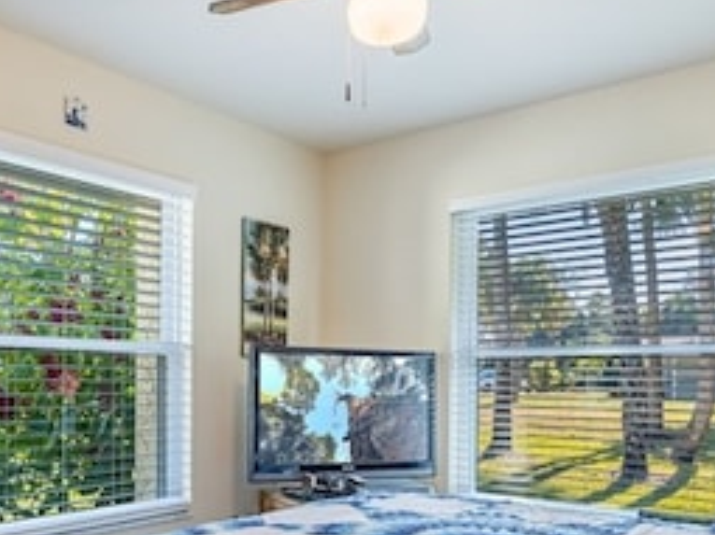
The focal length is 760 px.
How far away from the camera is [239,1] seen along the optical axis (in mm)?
2308

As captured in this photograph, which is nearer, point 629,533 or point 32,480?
point 629,533

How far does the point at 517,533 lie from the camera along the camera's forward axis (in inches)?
84.6

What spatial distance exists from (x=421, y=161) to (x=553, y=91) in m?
0.78

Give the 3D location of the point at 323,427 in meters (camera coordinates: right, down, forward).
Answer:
(-0.17, 0.79, 3.63)

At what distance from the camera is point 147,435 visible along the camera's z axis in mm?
3459

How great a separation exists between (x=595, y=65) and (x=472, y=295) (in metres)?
1.22

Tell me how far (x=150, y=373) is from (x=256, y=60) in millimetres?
1485

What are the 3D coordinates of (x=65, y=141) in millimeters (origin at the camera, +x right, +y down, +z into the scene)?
(-1236, -519, 3173)

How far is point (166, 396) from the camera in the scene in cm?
353

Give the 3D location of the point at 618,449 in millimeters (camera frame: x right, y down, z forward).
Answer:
(1177, 857, 3581)

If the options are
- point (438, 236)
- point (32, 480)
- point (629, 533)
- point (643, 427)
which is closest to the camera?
point (629, 533)

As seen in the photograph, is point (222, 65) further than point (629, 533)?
Yes

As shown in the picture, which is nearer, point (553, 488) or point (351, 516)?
point (351, 516)

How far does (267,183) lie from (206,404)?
1.29 metres

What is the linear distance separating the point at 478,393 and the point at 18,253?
7.76ft

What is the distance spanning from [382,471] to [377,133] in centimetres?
185

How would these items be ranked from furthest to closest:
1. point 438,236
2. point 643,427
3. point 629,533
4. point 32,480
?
point 438,236 > point 643,427 > point 32,480 > point 629,533

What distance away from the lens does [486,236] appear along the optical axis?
415 cm

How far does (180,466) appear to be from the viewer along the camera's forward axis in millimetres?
3504

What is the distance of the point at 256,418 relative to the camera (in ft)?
11.4

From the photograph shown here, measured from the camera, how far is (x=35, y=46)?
3092 mm

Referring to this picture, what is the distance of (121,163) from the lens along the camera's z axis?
339 centimetres
